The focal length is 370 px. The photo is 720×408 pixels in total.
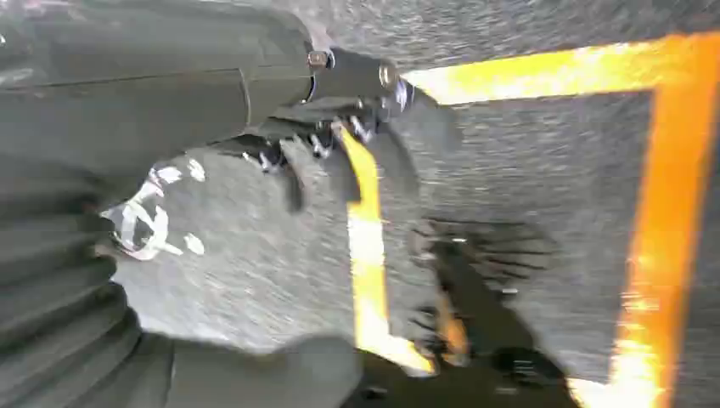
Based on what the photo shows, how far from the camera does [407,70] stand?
0.546 m

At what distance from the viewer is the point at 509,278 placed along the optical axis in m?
0.533

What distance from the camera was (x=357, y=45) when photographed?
57.4cm

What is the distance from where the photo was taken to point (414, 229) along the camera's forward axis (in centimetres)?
59.1

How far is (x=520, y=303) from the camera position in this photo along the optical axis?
1.744 ft

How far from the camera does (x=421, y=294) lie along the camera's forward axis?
23.92 inches
